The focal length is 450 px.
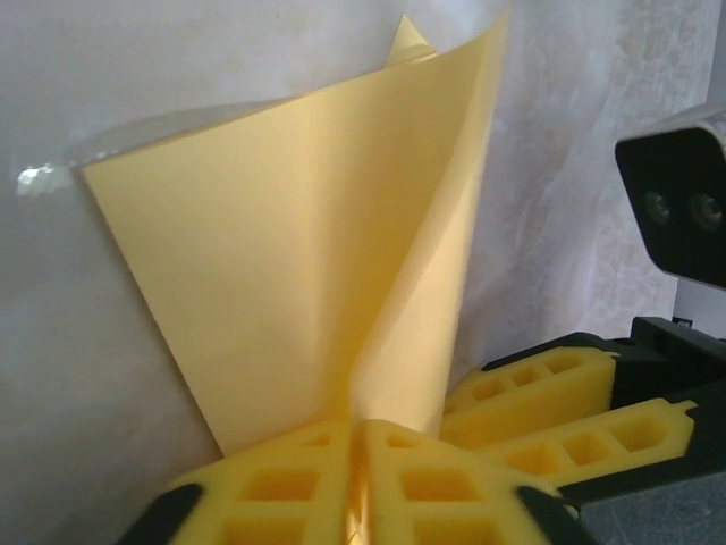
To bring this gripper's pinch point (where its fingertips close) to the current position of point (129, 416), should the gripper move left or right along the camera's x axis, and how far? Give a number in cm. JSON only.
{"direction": "left", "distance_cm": 3.5}

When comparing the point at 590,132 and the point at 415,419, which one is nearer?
the point at 415,419

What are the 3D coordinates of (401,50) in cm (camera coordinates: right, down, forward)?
(1.0, -4.8, 9.5)

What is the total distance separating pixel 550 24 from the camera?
0.14 metres

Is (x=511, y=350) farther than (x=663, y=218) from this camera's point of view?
Yes

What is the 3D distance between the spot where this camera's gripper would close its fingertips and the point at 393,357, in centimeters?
1.9

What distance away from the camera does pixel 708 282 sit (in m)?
0.11

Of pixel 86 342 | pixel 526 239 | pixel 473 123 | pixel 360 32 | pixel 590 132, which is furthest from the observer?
pixel 590 132

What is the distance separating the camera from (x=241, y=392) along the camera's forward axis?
3.16 inches

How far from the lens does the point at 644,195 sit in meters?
0.12

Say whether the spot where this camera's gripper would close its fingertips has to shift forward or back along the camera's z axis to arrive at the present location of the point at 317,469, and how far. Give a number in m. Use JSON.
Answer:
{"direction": "back", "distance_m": 0.024}

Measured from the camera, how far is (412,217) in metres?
0.10

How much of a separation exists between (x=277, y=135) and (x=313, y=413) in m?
0.06

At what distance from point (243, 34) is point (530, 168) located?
11.2cm

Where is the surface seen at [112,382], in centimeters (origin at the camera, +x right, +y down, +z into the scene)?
(-3.5, 1.5, 6.5)

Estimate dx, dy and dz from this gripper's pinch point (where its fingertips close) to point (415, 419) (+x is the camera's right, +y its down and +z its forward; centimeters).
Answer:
(1.3, -0.1, 0.9)

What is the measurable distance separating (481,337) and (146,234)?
0.371ft

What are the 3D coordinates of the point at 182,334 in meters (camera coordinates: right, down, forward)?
(-0.028, 0.009, 0.071)

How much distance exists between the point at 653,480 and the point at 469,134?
0.08 meters

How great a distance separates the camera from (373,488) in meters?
0.06

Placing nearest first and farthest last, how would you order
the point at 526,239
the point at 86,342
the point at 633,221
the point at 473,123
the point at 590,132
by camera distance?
the point at 86,342 < the point at 473,123 < the point at 526,239 < the point at 590,132 < the point at 633,221

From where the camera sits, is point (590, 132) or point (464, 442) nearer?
point (464, 442)

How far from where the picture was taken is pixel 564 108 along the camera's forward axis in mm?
161

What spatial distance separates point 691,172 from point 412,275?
67 mm

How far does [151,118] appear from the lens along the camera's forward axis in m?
0.06

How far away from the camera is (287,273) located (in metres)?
0.08
